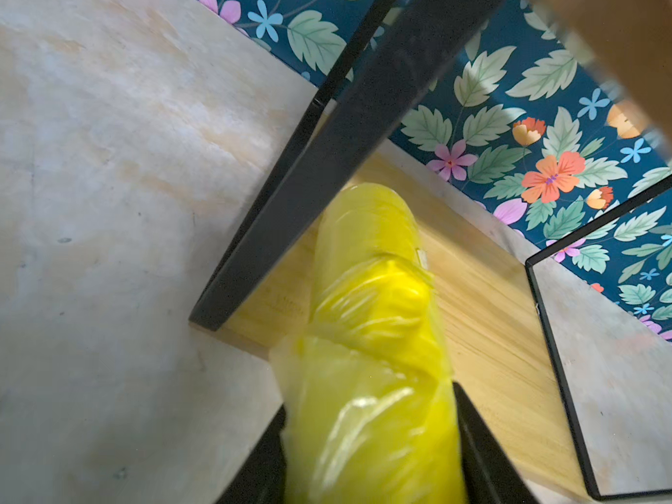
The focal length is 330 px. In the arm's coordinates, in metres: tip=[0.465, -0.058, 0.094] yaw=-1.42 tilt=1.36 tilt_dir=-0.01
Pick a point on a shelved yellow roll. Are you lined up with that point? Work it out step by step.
Shelved yellow roll: at (346, 449)
Spot straight below the gripper: (270, 461)
Offset right in the picture ≈ -0.022 m (measured parallel to the ground, though from here the point appears right of the landing spot)
Offset up in the picture ≈ -0.019 m (measured parallel to the ground, though from here the point appears above the landing spot)
Picture right, in the arm's axes = (cos(yaw), sin(yaw)) = (cos(-1.42), sin(-1.42)) = (0.150, -0.989)
Picture up, in the arm's axes = (-sin(yaw), cos(yaw)) = (0.989, 0.150)
Move = offset right × picture right + offset up × picture up = -0.022 × (0.150, -0.989) + (-0.019) × (0.989, 0.150) = (-0.022, 0.019) m
Target = tip + move = (0.465, -0.058) + (-0.022, 0.019) = (0.443, -0.039) m
Distance to move = √((-0.022)² + 0.019²) = 0.029 m
Lined up (within 0.02 m)? 0.029 ≥ 0.02, so no
